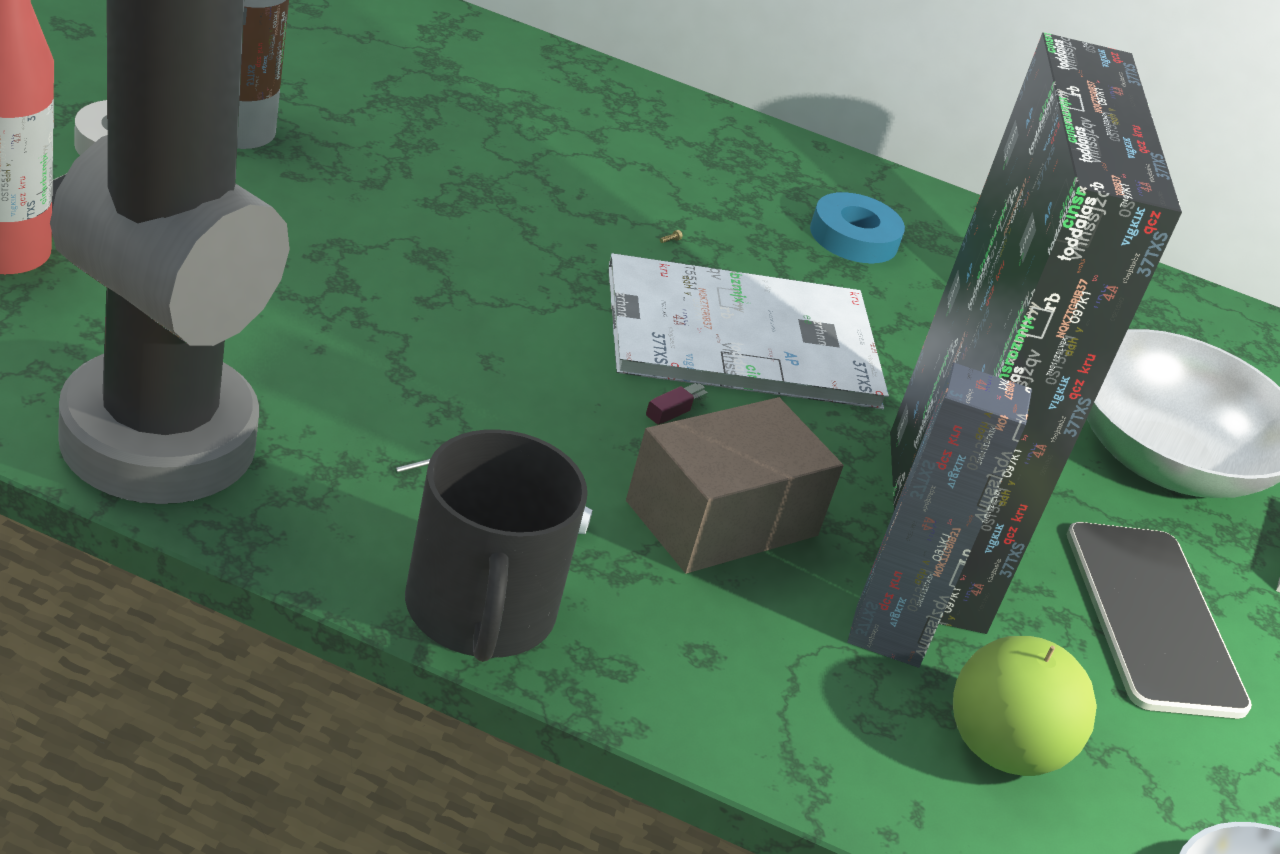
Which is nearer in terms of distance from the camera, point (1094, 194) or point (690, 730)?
point (1094, 194)

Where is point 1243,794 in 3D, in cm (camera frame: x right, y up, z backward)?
(34.3, -20.9, -102.7)

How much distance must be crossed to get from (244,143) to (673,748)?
61.6 centimetres

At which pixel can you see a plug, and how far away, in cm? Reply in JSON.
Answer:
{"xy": [675, 403], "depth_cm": 118.1}

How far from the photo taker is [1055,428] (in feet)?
3.253

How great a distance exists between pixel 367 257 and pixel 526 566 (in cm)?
39.0

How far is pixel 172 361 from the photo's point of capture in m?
0.988

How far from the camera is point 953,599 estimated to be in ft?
3.519

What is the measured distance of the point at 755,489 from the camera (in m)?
1.056

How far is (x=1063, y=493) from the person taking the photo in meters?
1.217

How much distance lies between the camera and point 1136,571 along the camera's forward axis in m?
1.154

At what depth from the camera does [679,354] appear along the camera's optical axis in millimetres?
1228

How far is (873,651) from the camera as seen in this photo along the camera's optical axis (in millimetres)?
1053

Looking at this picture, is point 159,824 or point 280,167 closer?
point 280,167

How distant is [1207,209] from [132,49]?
919mm

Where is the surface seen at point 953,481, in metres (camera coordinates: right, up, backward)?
(0.169, -0.029, -0.972)

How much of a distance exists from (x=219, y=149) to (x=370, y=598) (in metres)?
0.259

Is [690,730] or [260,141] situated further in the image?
[260,141]
